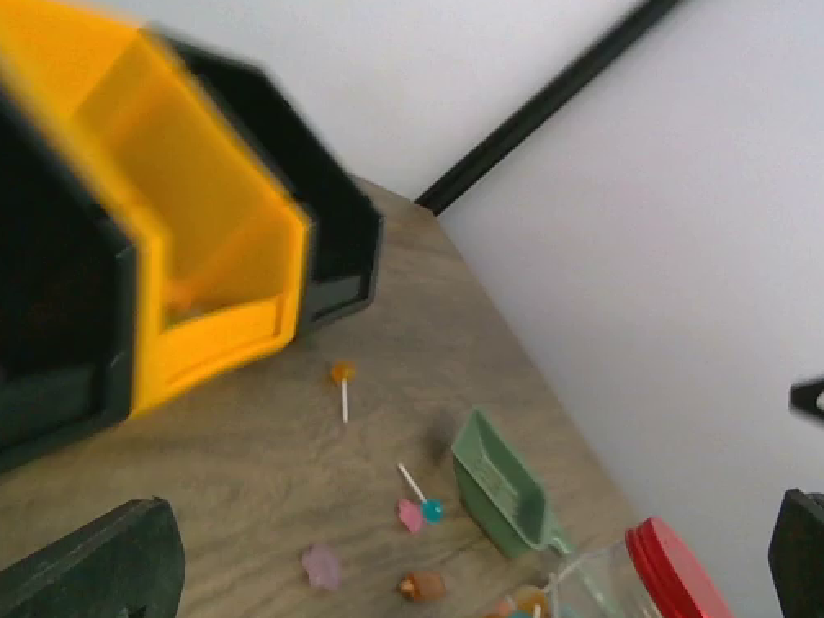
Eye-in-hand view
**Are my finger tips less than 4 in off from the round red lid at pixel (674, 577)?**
No

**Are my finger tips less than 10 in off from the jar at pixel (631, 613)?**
Yes

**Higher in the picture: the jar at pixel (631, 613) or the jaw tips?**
The jaw tips

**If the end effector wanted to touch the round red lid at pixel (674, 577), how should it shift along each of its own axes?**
Right 3.0 in, down 5.1 in, forward 4.2 in

